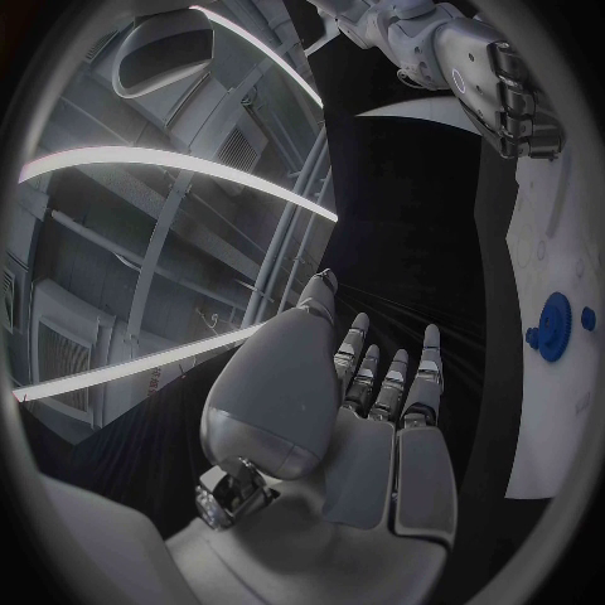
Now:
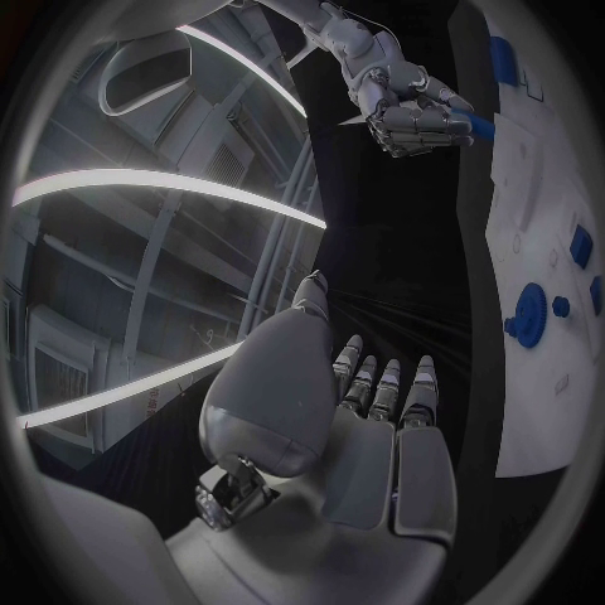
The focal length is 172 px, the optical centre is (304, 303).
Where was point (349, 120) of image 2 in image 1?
[366, 112]
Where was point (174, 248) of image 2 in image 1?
[183, 230]
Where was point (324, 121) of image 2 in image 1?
[340, 112]
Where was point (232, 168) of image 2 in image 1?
[244, 153]
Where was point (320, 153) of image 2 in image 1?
[335, 144]
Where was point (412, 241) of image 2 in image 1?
[425, 242]
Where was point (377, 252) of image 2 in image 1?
[388, 250]
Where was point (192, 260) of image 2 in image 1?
[200, 243]
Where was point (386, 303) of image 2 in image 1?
[394, 302]
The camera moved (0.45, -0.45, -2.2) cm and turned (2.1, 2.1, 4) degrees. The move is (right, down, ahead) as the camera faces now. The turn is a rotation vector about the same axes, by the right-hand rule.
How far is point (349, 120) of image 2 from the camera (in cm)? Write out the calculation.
Same point in image 1: (366, 112)
Lens distortion: too large to triangulate
Estimated depth ≈ 85.0 cm
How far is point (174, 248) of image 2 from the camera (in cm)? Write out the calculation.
Same point in image 1: (183, 230)
Lens distortion: too large to triangulate
Estimated depth ≈ 190.1 cm
